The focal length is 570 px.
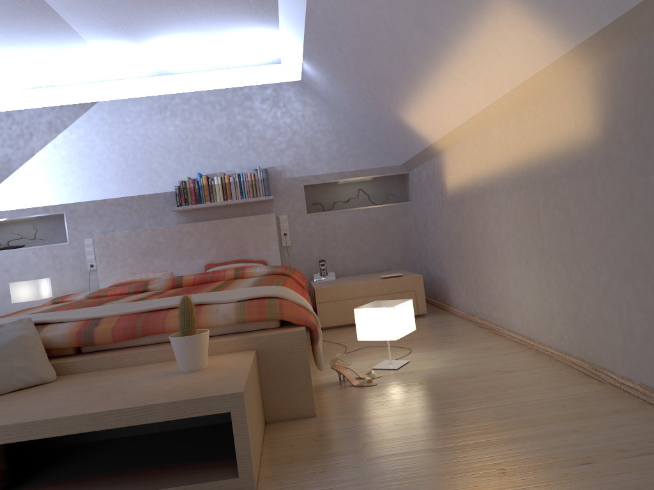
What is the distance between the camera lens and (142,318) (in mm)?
2404

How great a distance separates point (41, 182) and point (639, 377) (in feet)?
16.3

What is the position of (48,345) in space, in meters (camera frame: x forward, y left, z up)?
(2.32, 1.14, -0.41)

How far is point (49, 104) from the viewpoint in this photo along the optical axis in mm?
5167

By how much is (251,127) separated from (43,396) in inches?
148

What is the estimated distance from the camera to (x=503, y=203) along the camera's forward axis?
10.3 ft

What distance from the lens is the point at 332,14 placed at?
3455 millimetres

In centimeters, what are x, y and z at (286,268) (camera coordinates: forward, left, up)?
(431, 31, -18)

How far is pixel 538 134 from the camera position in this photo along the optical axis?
2.64 meters

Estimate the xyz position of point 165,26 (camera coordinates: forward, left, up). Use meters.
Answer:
(4.12, 1.17, 1.59)

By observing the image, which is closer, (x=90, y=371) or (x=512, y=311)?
(x=90, y=371)

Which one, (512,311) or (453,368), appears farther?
(512,311)

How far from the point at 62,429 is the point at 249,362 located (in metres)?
0.65

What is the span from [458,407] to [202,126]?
3886 mm

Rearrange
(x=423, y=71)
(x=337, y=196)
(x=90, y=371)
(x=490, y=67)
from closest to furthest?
(x=90, y=371)
(x=490, y=67)
(x=423, y=71)
(x=337, y=196)

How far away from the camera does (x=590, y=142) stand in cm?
220

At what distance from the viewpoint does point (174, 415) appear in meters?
1.64

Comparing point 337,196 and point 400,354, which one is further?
point 337,196

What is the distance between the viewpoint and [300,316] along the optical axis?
240 cm

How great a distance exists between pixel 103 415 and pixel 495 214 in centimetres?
242

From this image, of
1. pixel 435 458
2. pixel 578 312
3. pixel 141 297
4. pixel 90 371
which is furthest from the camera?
pixel 141 297

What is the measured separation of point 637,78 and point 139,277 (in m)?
4.26

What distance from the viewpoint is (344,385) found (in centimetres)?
273
